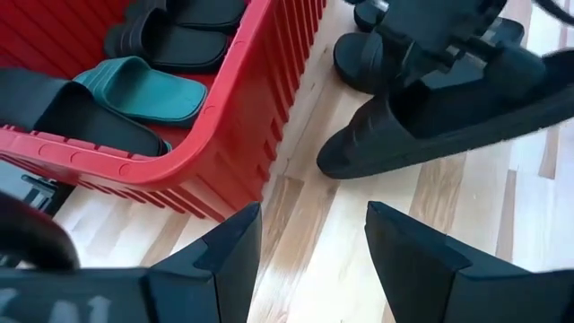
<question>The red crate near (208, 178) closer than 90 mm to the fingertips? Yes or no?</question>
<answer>No</answer>
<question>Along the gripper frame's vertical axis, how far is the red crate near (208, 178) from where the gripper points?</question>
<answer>Down: 42 mm</answer>
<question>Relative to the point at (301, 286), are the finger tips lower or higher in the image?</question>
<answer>Higher</answer>
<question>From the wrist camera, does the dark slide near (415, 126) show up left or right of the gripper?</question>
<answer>Right</answer>
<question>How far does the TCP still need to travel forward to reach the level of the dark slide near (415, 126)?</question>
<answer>167 mm</answer>
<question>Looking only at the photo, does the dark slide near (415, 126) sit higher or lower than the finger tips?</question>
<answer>Higher</answer>
